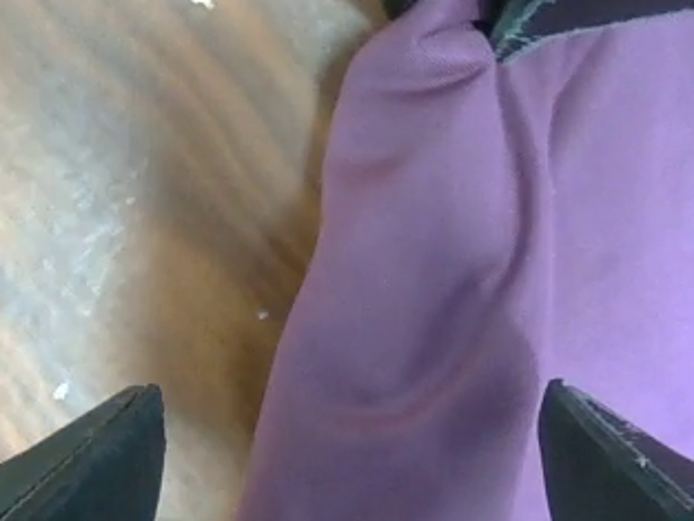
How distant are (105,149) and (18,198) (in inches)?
0.81

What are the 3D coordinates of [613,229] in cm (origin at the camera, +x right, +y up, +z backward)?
(5.8, 0.7, -18.9)

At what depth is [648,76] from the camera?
182 millimetres

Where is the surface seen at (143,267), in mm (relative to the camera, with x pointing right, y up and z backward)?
(-43, -2, -184)

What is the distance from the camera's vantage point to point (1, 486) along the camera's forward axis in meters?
0.097

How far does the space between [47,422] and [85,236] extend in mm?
43

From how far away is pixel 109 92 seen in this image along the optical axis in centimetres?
17.6

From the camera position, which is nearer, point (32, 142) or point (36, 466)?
point (36, 466)

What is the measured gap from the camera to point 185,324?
0.187 m

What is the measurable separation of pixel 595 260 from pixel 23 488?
0.133 m

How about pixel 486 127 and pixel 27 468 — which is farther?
pixel 486 127

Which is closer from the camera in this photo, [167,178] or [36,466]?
[36,466]

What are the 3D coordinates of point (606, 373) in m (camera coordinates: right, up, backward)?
(0.059, -0.026, -0.196)

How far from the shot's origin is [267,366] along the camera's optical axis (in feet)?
0.624

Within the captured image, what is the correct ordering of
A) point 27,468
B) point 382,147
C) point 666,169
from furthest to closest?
point 666,169
point 382,147
point 27,468

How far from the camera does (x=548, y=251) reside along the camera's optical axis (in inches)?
7.06

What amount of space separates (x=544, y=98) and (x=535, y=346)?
51 mm

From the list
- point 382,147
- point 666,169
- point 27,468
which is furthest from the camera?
point 666,169

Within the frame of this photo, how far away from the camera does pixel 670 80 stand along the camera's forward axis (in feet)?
0.600

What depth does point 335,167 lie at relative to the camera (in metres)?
0.170

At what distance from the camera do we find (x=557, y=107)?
18.3 centimetres

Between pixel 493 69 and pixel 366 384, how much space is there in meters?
0.065
